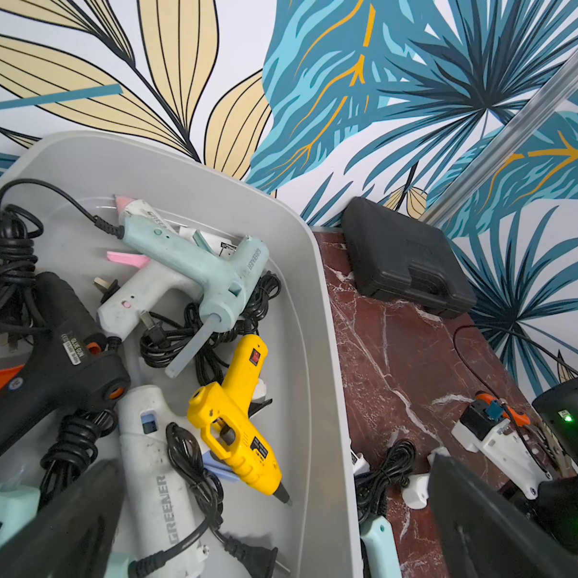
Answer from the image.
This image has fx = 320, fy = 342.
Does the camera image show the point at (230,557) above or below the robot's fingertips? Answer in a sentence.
In the camera image, the point at (230,557) is below the robot's fingertips.
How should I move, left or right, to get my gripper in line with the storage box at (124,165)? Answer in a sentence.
To grasp the storage box at (124,165), the jaws have to slide left.
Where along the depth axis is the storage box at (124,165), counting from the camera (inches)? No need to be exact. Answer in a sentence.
Relative to the camera, the storage box at (124,165) sits at a depth of 15 inches.
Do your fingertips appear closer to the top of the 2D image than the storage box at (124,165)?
No.
